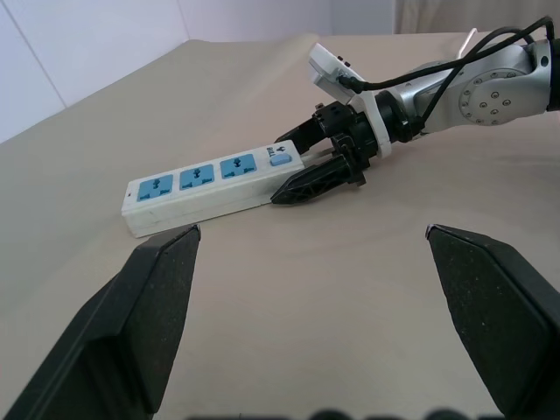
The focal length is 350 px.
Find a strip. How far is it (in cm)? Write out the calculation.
Location: (197, 183)
Opposite edges: (121, 212), (303, 164)
Size in pixels = √((303 - 121)² + (212 - 164)²) = 188 px
Physical size ≈ 17.7 cm
Distance = focal length · physical size / size in pixels = 350 · 17.7 / 188 = 33.0 cm
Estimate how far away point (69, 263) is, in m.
0.327
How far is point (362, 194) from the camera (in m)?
0.334
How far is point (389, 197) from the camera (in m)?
0.325
